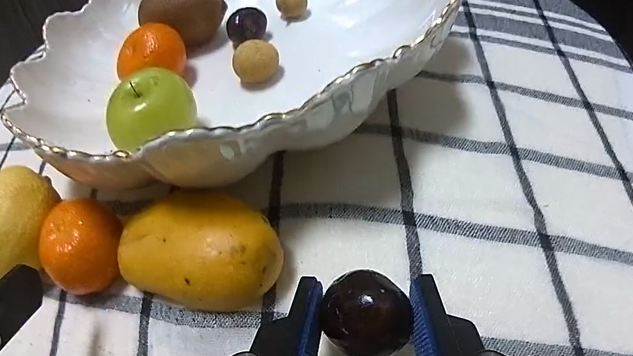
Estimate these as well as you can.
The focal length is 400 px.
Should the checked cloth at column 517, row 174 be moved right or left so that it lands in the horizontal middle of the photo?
Left.
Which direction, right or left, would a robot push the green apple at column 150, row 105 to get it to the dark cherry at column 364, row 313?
Right.
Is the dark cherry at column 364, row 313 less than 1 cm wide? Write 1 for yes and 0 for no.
0
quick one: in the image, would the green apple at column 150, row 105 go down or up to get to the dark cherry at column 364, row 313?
Down.
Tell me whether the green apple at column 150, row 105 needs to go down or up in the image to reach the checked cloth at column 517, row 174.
Down.
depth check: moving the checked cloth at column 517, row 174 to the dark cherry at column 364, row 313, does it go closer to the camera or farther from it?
Closer.
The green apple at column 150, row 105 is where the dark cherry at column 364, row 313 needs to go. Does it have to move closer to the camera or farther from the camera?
Farther.
